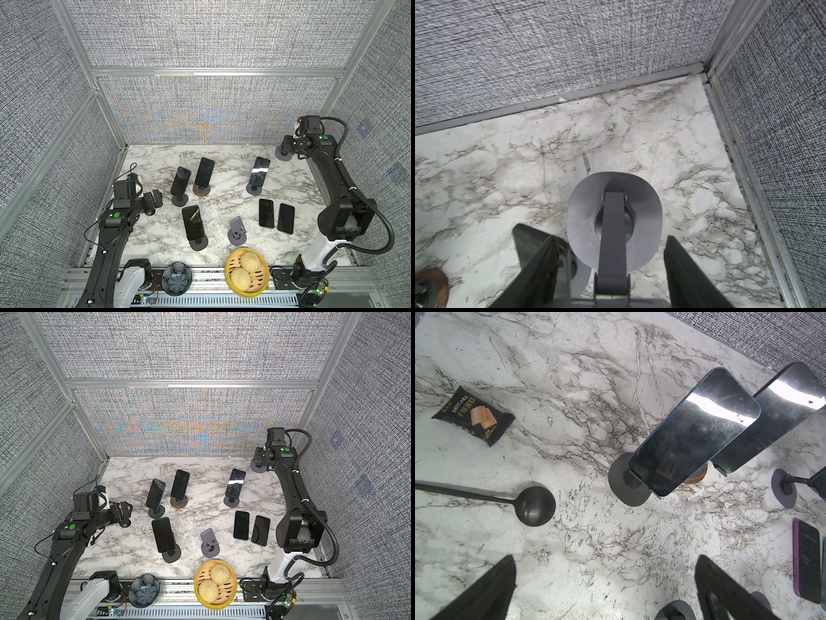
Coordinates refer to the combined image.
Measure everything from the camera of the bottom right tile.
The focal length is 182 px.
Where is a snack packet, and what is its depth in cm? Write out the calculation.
Pixel: (474, 419)
Edge pixels: (466, 431), (482, 400)
Span in pixels = sqrt((482 - 466)^2 + (431 - 400)^2) = 35 px
Actual span ≈ 4.2 cm
Depth = focal length * actual span / span in pixels = 182 * 4.2 / 35 = 21.8 cm
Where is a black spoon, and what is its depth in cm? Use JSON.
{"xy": [533, 506], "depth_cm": 23.1}
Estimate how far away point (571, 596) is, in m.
0.239
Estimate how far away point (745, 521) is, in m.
0.362
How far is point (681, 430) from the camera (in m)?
0.207
